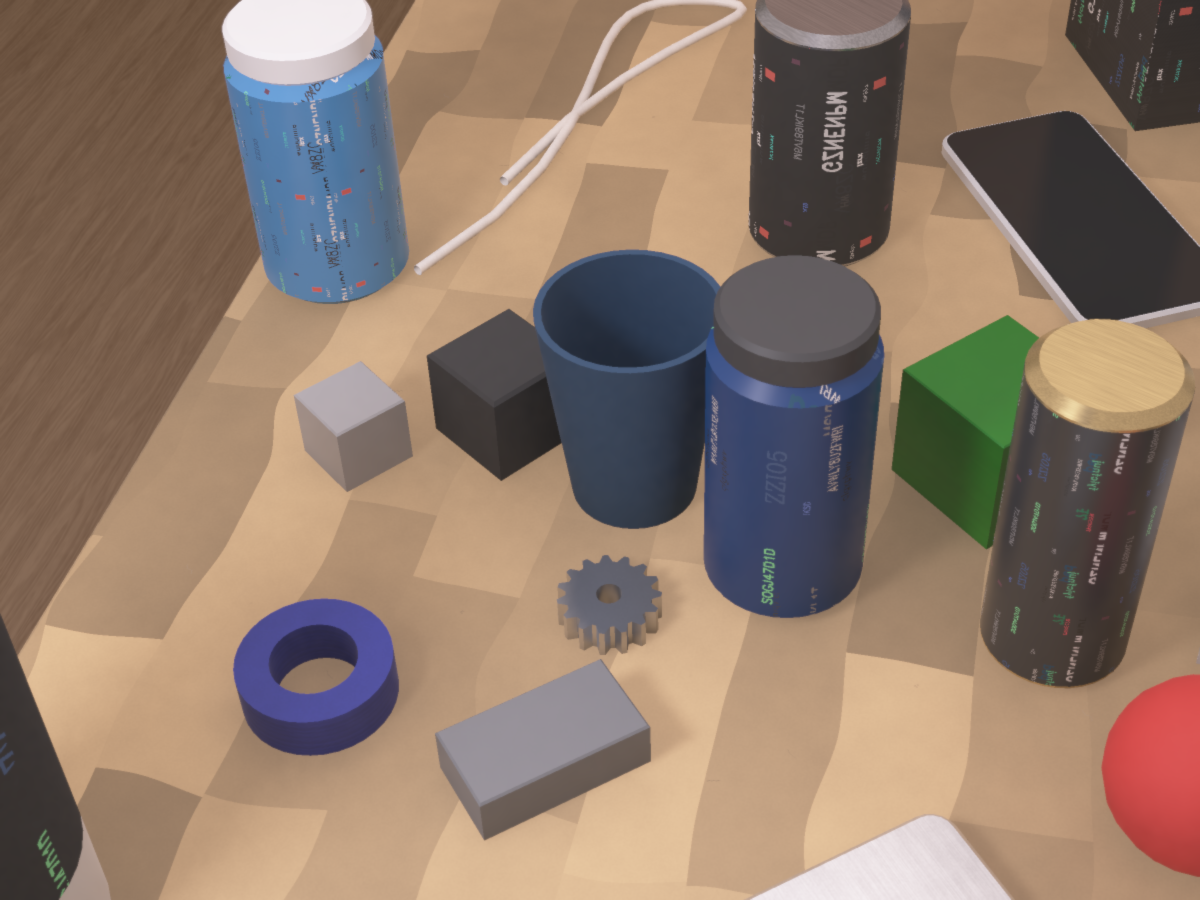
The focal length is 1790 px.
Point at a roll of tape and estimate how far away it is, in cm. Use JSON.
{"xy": [330, 708], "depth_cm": 62.3}
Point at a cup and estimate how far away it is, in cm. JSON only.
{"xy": [621, 410], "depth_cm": 65.3}
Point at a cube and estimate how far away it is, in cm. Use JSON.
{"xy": [354, 425], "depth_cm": 70.9}
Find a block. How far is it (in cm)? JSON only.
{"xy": [543, 748], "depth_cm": 60.5}
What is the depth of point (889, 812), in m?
0.608
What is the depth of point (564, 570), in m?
0.693
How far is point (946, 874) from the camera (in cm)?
57.5
